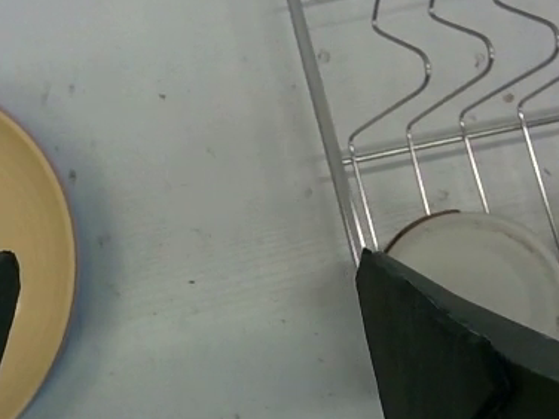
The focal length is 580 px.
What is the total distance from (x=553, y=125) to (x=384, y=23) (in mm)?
112

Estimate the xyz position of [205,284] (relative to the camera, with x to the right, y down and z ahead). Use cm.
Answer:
(-4.0, 4.1, 31.5)

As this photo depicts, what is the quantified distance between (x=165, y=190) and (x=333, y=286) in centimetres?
10.6

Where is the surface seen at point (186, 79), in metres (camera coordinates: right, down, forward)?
(-0.055, -0.077, 0.337)

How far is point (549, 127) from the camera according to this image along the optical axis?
0.342m

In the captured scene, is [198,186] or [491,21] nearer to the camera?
[198,186]

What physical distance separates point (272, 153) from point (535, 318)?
170 millimetres

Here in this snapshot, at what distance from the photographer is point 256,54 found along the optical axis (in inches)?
13.46

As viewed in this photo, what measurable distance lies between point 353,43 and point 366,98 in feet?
0.115

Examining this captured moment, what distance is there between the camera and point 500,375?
0.281 feet

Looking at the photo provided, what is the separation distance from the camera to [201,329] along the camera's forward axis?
1.019ft

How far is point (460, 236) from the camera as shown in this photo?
21.4cm

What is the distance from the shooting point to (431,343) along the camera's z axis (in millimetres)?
107

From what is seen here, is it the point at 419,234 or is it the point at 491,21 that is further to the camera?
the point at 491,21

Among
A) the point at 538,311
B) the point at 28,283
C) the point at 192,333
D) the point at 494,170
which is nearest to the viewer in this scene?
the point at 538,311

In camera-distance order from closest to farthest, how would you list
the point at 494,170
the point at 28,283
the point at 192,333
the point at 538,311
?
the point at 538,311
the point at 28,283
the point at 192,333
the point at 494,170

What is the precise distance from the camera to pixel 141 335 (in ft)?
1.010

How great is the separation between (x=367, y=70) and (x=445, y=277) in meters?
0.166

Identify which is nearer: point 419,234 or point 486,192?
point 419,234

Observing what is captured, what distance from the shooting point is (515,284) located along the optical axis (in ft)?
0.678

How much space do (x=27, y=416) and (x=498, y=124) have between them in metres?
0.305

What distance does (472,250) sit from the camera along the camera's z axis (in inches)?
8.35

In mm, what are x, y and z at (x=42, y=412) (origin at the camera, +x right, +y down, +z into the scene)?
(-126, 108, 297)
